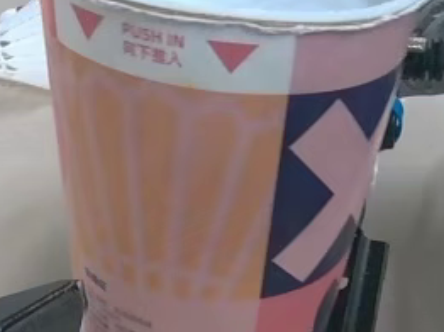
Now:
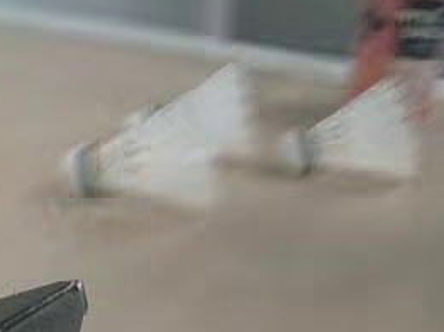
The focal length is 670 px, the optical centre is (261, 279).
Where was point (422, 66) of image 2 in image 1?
out of view
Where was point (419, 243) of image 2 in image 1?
hidden
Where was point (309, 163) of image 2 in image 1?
hidden
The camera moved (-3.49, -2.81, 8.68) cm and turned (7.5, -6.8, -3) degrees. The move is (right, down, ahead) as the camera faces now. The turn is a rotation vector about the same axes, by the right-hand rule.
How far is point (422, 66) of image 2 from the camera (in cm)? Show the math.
In image 1: out of view, so can't triangulate
Estimated depth ≈ 45.2 cm
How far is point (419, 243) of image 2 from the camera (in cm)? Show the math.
In image 1: hidden, so can't triangulate
Estimated depth ≈ 33.7 cm
